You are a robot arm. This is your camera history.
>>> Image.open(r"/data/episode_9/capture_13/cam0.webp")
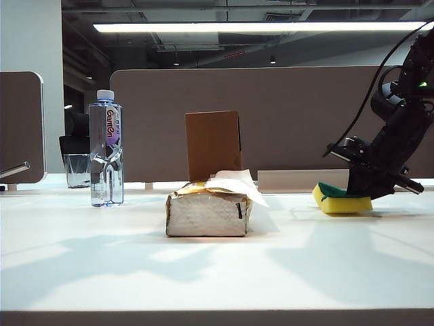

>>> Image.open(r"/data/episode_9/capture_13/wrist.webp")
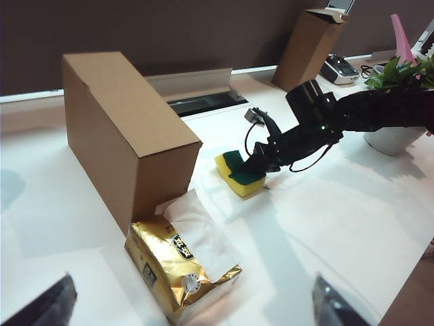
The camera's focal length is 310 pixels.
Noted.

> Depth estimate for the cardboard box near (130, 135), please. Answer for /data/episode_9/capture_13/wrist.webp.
approx. 0.365 meters
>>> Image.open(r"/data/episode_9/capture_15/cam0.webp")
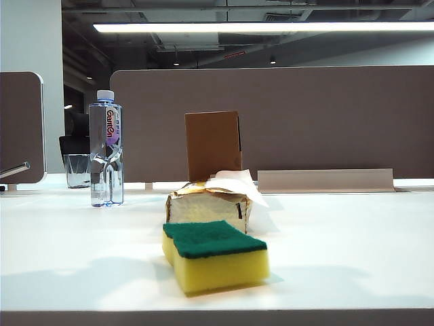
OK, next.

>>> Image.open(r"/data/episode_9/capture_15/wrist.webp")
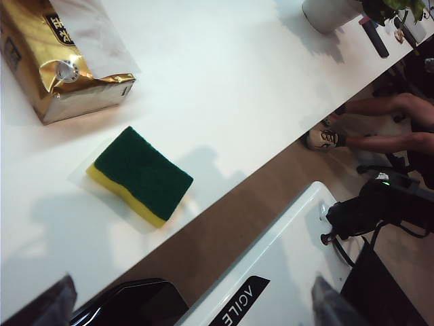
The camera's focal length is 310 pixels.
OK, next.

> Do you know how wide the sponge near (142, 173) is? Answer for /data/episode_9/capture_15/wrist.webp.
approx. 0.068 meters
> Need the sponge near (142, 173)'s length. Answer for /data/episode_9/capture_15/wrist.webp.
approx. 0.100 meters
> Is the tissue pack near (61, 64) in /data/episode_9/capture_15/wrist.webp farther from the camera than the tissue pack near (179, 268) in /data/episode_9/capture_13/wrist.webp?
no
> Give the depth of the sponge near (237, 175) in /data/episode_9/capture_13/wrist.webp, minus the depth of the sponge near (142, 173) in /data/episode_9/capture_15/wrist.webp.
0.250 meters
